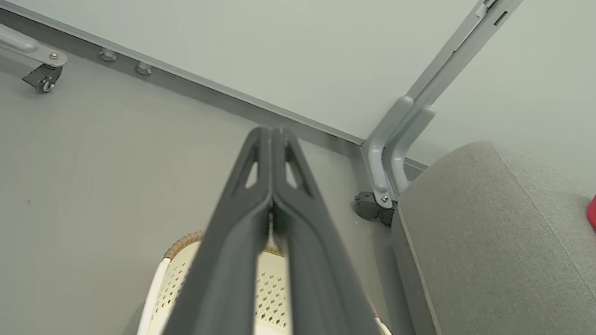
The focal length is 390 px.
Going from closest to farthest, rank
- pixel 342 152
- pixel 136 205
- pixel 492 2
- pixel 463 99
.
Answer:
pixel 136 205, pixel 492 2, pixel 463 99, pixel 342 152

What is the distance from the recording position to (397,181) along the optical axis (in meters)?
0.961

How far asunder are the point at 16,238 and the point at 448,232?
658mm

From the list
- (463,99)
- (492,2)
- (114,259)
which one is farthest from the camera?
(463,99)

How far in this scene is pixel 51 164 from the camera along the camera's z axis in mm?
612

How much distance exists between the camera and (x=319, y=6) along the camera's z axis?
76.0 cm

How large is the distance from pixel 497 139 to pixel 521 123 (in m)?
0.068

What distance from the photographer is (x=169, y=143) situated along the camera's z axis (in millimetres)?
774

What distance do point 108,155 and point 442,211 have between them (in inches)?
23.69

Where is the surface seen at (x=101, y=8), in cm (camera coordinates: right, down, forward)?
(-40.3, -32.5, 72.2)

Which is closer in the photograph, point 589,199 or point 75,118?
point 589,199

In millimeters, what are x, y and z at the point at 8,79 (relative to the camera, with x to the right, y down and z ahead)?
(-561, -168, 674)

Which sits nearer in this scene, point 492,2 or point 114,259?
point 114,259

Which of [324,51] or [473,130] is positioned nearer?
[324,51]

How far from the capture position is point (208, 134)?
85.1cm

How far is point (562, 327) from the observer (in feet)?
1.602

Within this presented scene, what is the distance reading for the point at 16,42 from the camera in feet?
2.075

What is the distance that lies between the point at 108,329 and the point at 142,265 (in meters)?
0.102

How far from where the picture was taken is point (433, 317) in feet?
2.115

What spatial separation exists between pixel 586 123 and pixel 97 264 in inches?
44.93

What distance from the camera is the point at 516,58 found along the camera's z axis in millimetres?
873

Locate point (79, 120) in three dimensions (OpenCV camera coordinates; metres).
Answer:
(-0.419, -0.088, 0.698)

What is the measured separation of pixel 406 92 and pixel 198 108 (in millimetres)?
492
